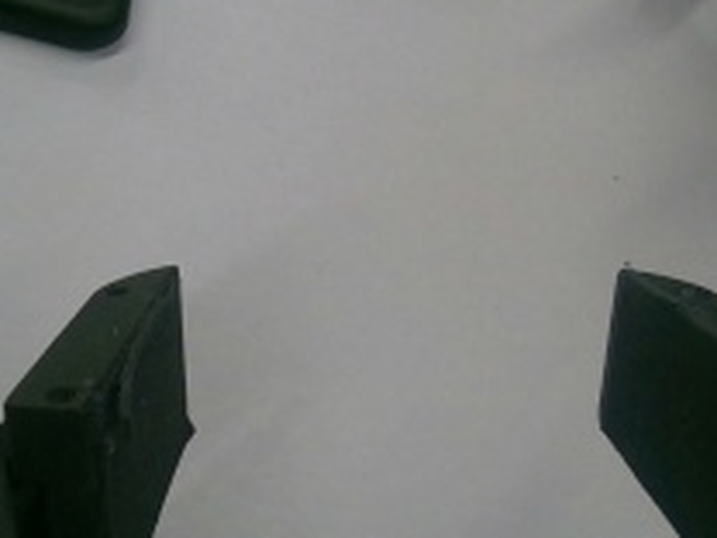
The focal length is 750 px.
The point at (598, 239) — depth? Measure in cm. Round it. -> 24
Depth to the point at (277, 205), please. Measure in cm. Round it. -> 20
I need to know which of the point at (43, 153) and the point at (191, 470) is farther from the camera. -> point at (43, 153)
